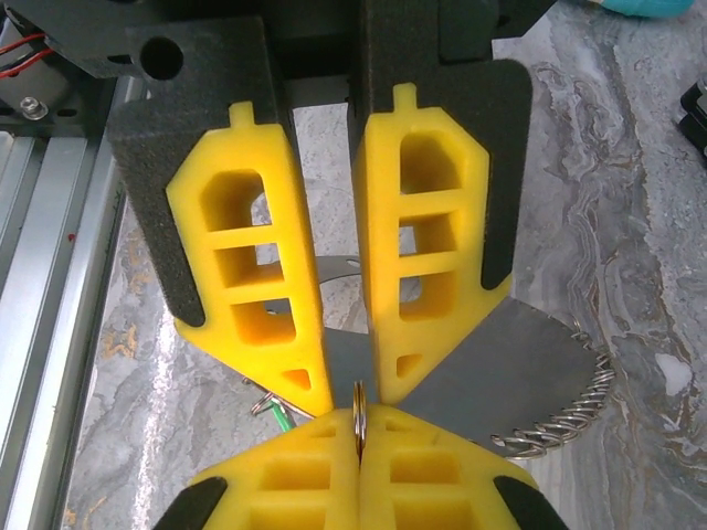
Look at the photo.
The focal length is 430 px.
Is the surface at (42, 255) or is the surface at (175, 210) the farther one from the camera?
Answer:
the surface at (42, 255)
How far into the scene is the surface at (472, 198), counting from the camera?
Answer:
2.9 in
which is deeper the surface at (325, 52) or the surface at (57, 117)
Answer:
the surface at (57, 117)
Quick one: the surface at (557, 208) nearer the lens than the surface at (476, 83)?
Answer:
no
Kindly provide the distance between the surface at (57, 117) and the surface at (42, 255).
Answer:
3.3 in
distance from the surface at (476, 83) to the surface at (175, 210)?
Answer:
2.1 in
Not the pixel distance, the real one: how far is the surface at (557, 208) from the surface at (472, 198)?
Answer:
8.4 in
